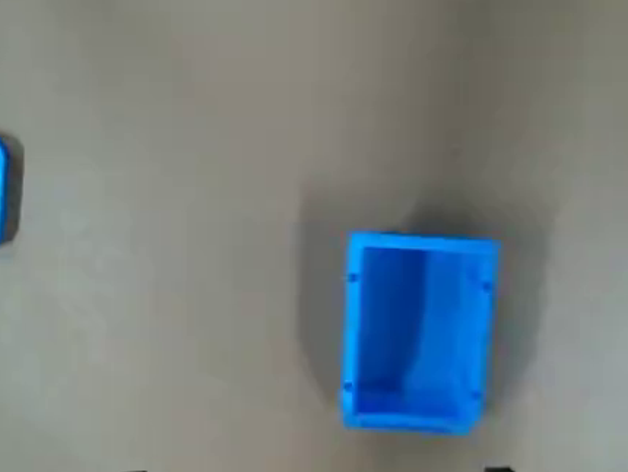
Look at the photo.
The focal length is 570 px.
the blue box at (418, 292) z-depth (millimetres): 514
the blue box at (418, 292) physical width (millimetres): 112
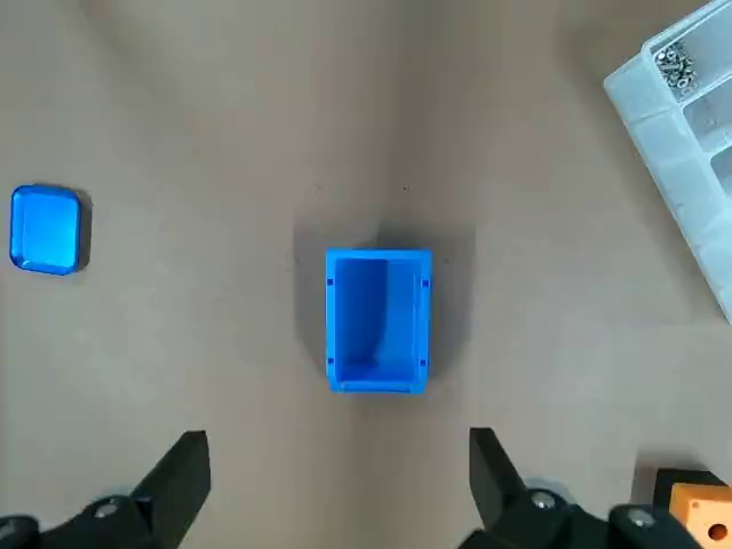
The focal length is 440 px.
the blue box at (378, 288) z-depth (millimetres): 553
